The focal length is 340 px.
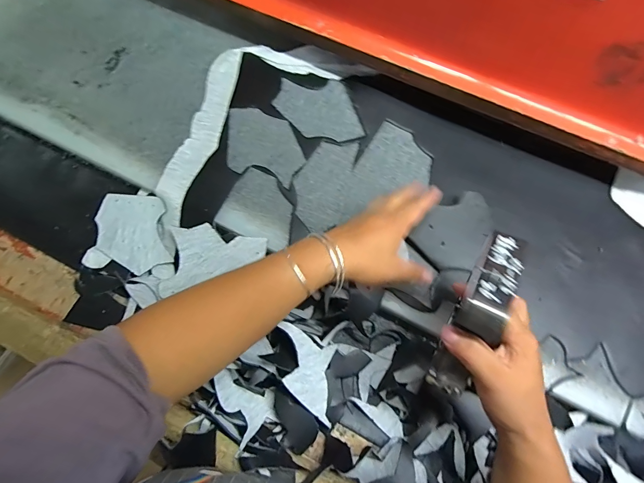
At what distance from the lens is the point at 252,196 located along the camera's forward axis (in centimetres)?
46.0

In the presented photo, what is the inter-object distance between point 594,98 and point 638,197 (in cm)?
16.6

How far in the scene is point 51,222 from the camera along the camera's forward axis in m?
0.469

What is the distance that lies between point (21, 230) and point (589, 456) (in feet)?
2.455

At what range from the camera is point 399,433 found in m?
0.396

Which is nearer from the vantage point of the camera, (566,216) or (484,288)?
(484,288)

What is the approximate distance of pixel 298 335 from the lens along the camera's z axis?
1.247ft

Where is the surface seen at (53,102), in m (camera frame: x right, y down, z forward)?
(-0.383, -0.198, 0.487)

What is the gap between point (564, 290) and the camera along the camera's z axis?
42.1 centimetres

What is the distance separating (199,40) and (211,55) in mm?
33

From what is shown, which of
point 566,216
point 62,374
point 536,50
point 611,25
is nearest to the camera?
point 62,374

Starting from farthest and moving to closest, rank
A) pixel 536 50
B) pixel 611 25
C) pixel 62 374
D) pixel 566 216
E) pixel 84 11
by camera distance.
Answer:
pixel 84 11, pixel 566 216, pixel 536 50, pixel 611 25, pixel 62 374

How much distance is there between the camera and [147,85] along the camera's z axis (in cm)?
50.5

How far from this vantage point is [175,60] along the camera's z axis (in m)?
0.510

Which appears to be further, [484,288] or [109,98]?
[109,98]

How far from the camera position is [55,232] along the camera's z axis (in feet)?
1.527

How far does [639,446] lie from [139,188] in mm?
687

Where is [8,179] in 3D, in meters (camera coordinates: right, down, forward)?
(-0.448, -0.089, 0.488)

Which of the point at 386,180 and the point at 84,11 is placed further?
the point at 84,11

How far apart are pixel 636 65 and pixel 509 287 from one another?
10.47 inches

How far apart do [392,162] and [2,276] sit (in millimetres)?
525

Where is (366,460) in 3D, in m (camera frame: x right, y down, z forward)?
(0.049, 0.237, 0.371)

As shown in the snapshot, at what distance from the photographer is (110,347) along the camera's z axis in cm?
27.0
